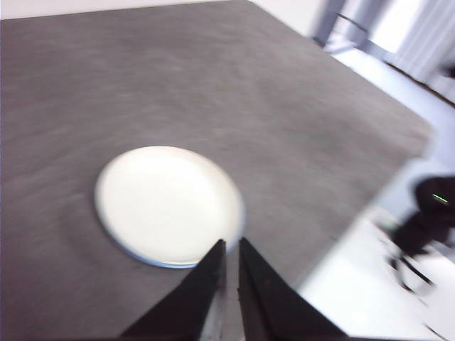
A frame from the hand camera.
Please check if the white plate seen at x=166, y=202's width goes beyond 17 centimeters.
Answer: yes
